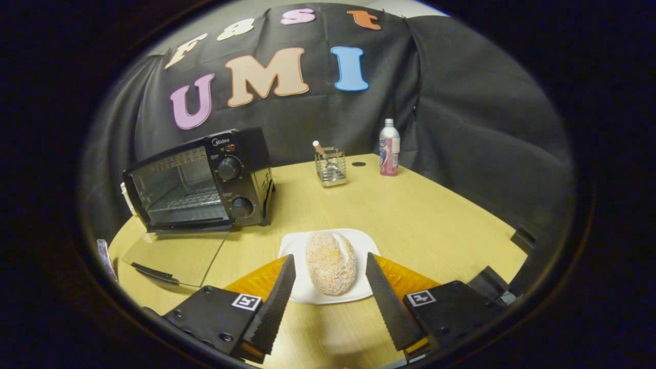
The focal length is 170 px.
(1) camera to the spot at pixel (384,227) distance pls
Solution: around 28.6 cm
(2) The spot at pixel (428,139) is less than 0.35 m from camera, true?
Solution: no
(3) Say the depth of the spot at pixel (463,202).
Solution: around 31.9 cm
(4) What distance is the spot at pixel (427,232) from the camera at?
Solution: around 25.3 cm
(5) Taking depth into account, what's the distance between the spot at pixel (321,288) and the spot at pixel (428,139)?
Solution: around 89.3 cm
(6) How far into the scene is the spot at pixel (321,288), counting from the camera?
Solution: around 15.2 cm
